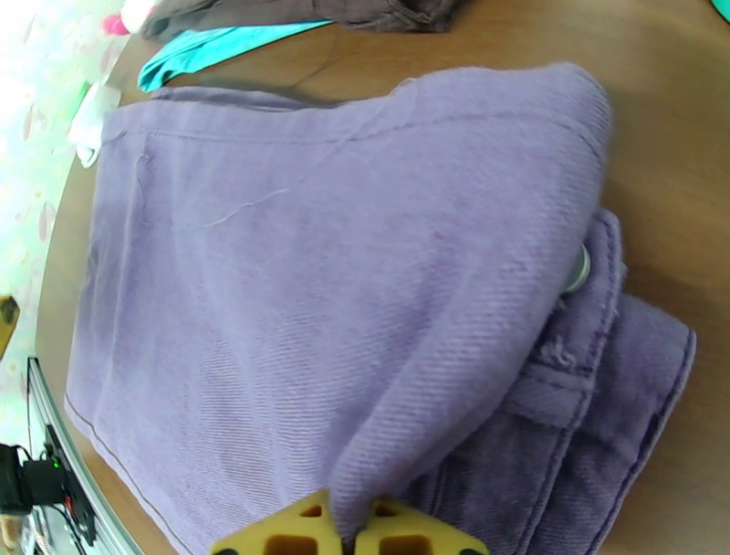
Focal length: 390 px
I'd like the distance from the camera to the spot at pixel column 509, row 442. Answer in mm.
92 mm
how far the spot at pixel column 509, row 442 from the spot at pixel column 513, row 187
Answer in mm.
66 mm
Say the depth of the spot at pixel column 75, row 464. Answer in mm.
325 mm
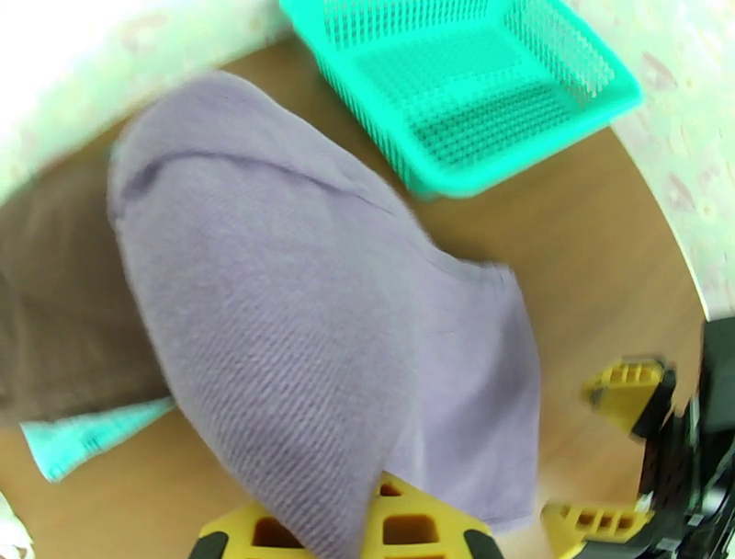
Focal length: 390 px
I'd like the distance from the camera to the spot at pixel column 108, row 489. Answer in mm.
267 mm
how far the spot at pixel column 541, row 30 from the spot at pixel column 52, row 281
Answer in mm.
600 mm
Say the depth of the spot at pixel column 71, row 280. Answer in mm.
233 mm
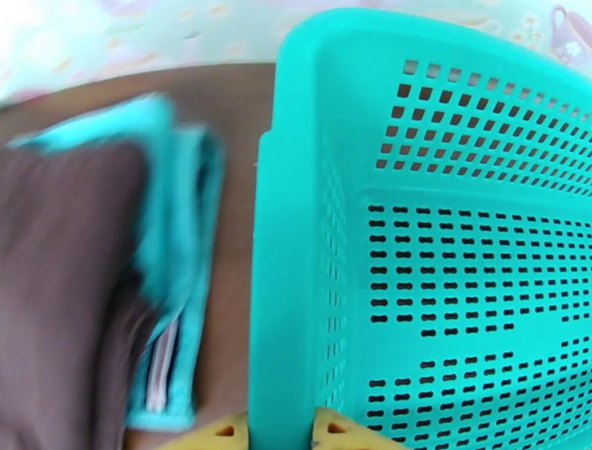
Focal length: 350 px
I'd like the distance from the camera to the spot at pixel column 79, row 172. Answer in mm.
144 mm
how far the spot at pixel column 484, row 240 from the spot at pixel column 71, row 155
Answer in mm.
246 mm
Say the depth of the spot at pixel column 234, row 155. Answer in mm.
221 mm
